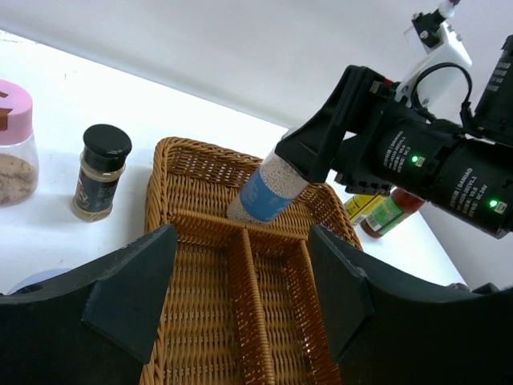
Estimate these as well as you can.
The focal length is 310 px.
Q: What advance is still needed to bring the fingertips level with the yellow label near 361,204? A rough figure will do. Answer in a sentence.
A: Projected onto the approach axis, the distance from the fingertips to the yellow label near 361,204 comes to 0.24 meters.
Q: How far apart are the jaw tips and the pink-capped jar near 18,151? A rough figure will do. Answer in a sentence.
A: The gap from the gripper tips to the pink-capped jar near 18,151 is around 0.24 meters.
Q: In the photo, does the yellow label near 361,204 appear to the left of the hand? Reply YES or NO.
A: NO
